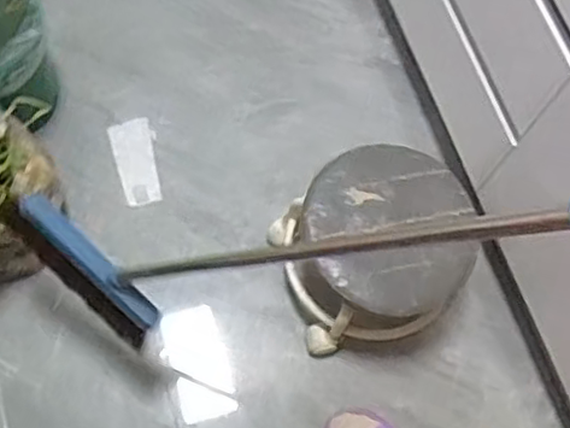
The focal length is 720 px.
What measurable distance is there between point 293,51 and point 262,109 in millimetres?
159

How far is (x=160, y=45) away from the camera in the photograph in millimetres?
1532

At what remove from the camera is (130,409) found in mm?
1220

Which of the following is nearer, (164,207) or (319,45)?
(164,207)

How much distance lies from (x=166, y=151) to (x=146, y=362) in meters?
0.433

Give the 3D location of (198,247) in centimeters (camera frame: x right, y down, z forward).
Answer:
(-16.1, 6.3, 133.5)

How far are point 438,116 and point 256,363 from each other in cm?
58.3

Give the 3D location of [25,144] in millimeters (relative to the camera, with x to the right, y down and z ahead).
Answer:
(-430, -116, 1193)

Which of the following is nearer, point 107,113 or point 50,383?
point 50,383

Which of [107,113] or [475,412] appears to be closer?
[475,412]

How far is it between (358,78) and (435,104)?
0.687ft

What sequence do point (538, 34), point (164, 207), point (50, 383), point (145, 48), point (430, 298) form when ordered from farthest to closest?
point (145, 48)
point (164, 207)
point (50, 383)
point (430, 298)
point (538, 34)

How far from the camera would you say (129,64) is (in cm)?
150.5

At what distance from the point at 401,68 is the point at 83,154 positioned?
2.210ft

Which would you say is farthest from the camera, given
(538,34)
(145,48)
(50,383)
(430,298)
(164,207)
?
(145,48)

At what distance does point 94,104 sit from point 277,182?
0.407 m

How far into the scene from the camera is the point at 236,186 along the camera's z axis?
1.409m

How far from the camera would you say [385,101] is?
151.1 centimetres

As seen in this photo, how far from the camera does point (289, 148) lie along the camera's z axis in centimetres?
145.6

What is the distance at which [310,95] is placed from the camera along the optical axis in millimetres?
1513

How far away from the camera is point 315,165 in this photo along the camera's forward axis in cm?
143.4

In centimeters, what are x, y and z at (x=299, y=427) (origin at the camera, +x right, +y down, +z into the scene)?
(2.5, 36.5, 123.2)

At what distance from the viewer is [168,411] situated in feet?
4.012
